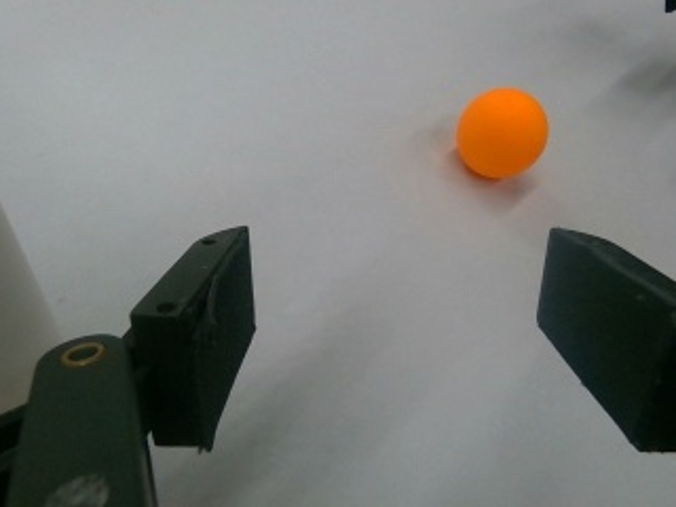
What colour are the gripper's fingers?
Black or very dark grey
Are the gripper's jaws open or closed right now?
The gripper's jaws are open, with a wide gap between them.
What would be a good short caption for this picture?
Robot gripper approaching an orange ball
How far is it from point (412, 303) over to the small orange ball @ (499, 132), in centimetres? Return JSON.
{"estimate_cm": 8.5}
